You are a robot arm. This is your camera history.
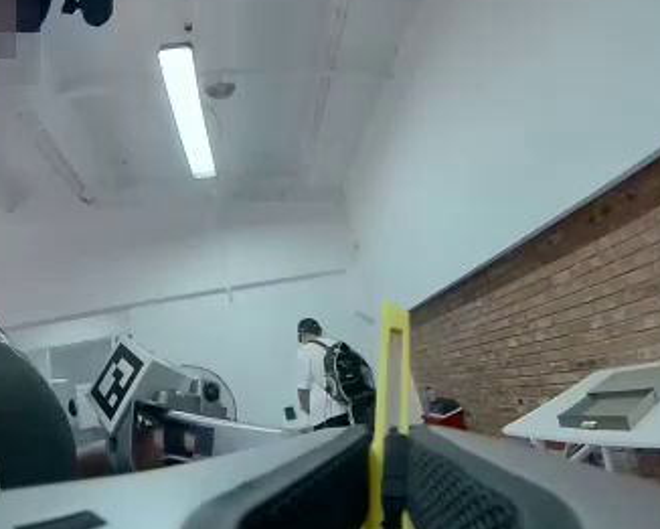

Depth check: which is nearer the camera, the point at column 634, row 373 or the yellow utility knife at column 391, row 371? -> the yellow utility knife at column 391, row 371
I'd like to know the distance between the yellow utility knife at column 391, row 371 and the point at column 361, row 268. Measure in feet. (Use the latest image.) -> 10.0 ft
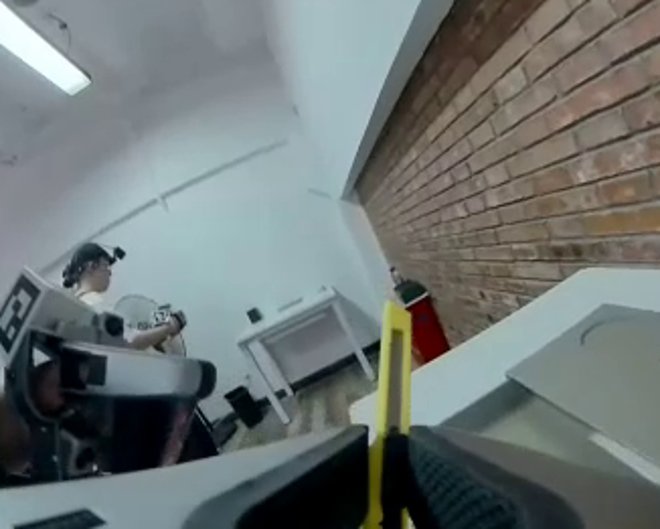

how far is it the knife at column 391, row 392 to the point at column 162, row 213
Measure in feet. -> 9.1 ft
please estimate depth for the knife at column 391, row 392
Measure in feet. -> 0.4 ft
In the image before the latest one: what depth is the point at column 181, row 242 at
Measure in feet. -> 9.6 ft
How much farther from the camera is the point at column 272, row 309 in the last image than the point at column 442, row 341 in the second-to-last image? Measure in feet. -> 1.2 ft
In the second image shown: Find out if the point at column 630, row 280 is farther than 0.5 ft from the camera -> yes
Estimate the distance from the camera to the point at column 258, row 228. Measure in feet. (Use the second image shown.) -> 8.2 ft
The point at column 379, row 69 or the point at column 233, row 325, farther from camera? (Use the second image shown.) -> the point at column 233, row 325
